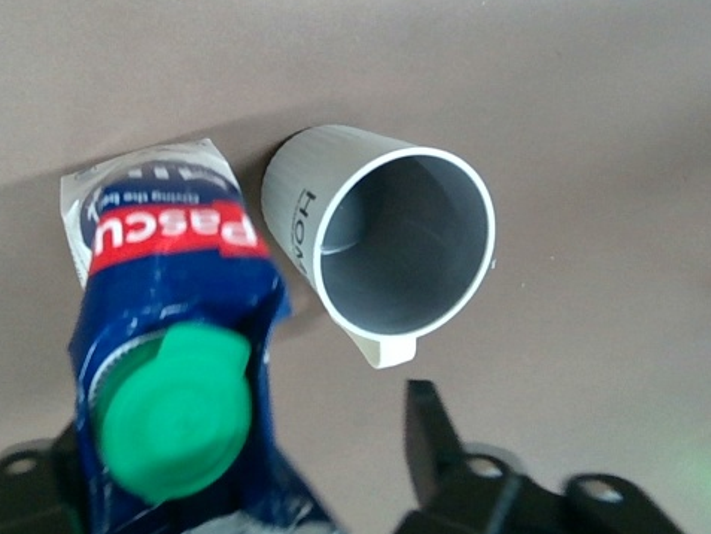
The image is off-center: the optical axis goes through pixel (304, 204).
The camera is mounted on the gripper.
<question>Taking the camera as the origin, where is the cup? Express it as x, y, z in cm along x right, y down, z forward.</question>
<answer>(4.4, 0.8, 32.0)</answer>
